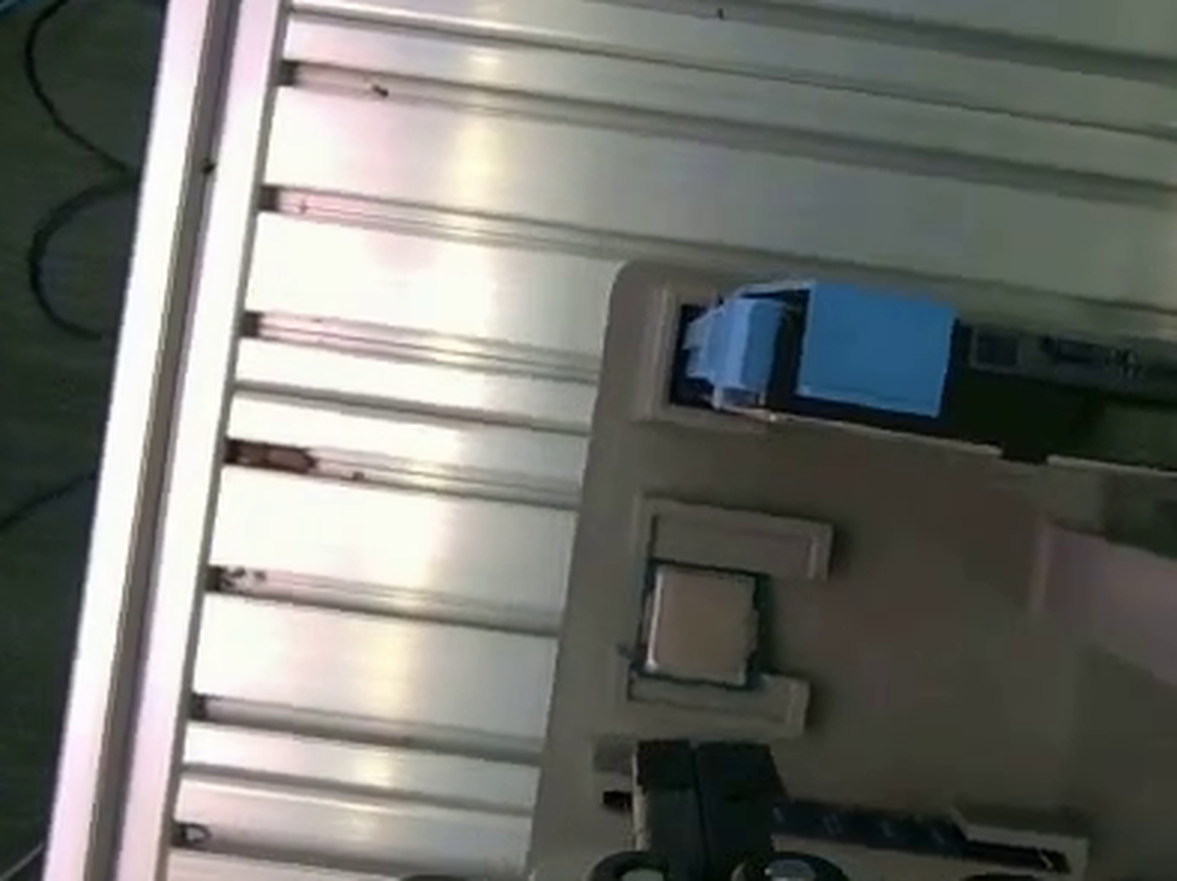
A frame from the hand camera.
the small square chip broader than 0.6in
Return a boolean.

True

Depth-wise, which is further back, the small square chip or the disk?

The small square chip is farther.

